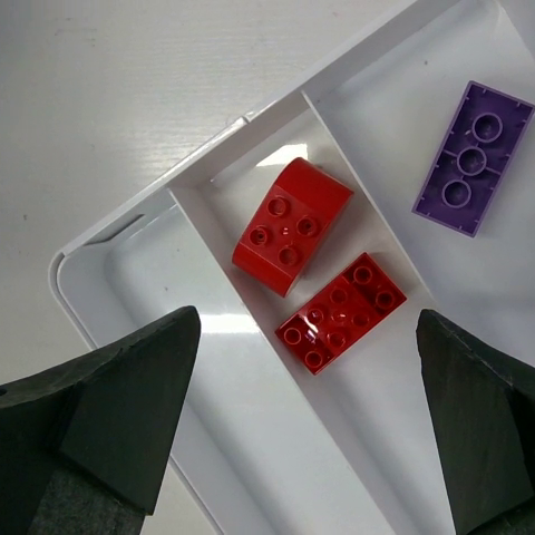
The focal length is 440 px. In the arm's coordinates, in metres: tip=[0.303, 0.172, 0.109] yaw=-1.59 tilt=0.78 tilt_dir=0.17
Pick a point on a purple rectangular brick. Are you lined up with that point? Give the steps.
Purple rectangular brick: pixel (475, 159)
Where the gripper would land if it went straight down: (338, 286)
Gap right in the image: about 0.063 m
Gap up in the image: about 0.060 m
Image right, in the arm's axes = (cos(yaw), sin(yaw)) = (cos(-1.59), sin(-1.59)) = (-0.019, -1.000)
Image up, in the arm's axes = (-sin(yaw), cos(yaw)) = (1.000, -0.019)
Move = gap right * image right + gap up * image up = 0.063 * (-0.019, -1.000) + 0.060 * (1.000, -0.019) = (0.059, -0.064) m
Target = tip + move = (0.303, 0.172) + (0.059, -0.064) = (0.362, 0.108) m
Length of the move = sqrt(0.059^2 + (-0.064)^2) = 0.087 m
Lined up (within 0.02 m)? 0.087 >= 0.02, so no
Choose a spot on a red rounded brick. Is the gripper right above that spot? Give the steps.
Red rounded brick: pixel (292, 226)
Where the gripper would land if it went straight down: (338, 286)
Gap right in the image: about -0.018 m
Gap up in the image: about 0.030 m
Image right, in the arm's axes = (cos(yaw), sin(yaw)) = (cos(-1.59), sin(-1.59)) = (-0.019, -1.000)
Image up, in the arm's axes = (-sin(yaw), cos(yaw)) = (1.000, -0.019)
Move = gap right * image right + gap up * image up = -0.018 * (-0.019, -1.000) + 0.030 * (1.000, -0.019) = (0.030, 0.017) m
Target = tip + move = (0.303, 0.172) + (0.030, 0.017) = (0.333, 0.189) m
Length of the move = sqrt(0.030^2 + 0.017^2) = 0.034 m
Lined up (within 0.02 m)? 0.034 >= 0.02, so no
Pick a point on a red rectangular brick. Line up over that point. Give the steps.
Red rectangular brick: pixel (341, 313)
Where the gripper would land if it went straight down: (338, 286)
Gap right in the image: about 0.001 m
Gap up in the image: about -0.014 m
Image right, in the arm's axes = (cos(yaw), sin(yaw)) = (cos(-1.59), sin(-1.59)) = (-0.019, -1.000)
Image up, in the arm's axes = (-sin(yaw), cos(yaw)) = (1.000, -0.019)
Move = gap right * image right + gap up * image up = 0.001 * (-0.019, -1.000) + (-0.014) * (1.000, -0.019) = (-0.014, -0.001) m
Target = tip + move = (0.303, 0.172) + (-0.014, -0.001) = (0.289, 0.171) m
Length of the move = sqrt((-0.014)^2 + (-0.001)^2) = 0.014 m
Lined up already (within 0.02 m)? 0.014 < 0.02, so yes
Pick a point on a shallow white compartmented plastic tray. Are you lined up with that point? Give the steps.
Shallow white compartmented plastic tray: pixel (125, 239)
Where the gripper would land if it went straight down: (338, 286)
Gap right in the image: about -0.120 m
Gap up in the image: about 0.022 m
Image right, in the arm's axes = (cos(yaw), sin(yaw)) = (cos(-1.59), sin(-1.59)) = (-0.019, -1.000)
Image up, in the arm's axes = (-sin(yaw), cos(yaw)) = (1.000, -0.019)
Move = gap right * image right + gap up * image up = -0.120 * (-0.019, -1.000) + 0.022 * (1.000, -0.019) = (0.024, 0.120) m
Target = tip + move = (0.303, 0.172) + (0.024, 0.120) = (0.327, 0.292) m
Length of the move = sqrt(0.024^2 + 0.120^2) = 0.122 m
Lined up (within 0.02 m)? 0.122 >= 0.02, so no
